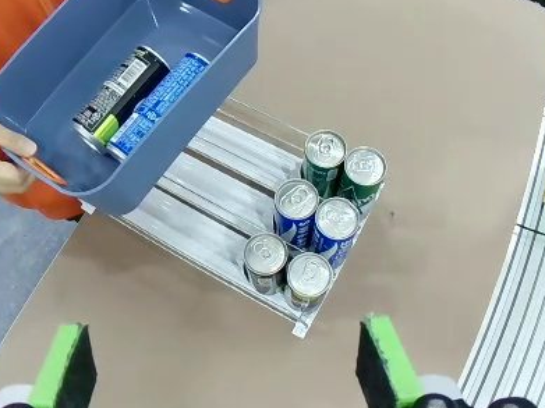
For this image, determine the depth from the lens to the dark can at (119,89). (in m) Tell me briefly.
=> Estimated at 0.484 meters.
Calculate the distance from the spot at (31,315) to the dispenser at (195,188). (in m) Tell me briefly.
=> ~0.313 meters
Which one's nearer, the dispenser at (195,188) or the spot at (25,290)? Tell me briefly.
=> The dispenser at (195,188), I think.
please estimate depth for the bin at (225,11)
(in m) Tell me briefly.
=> Depth: 0.537 meters.
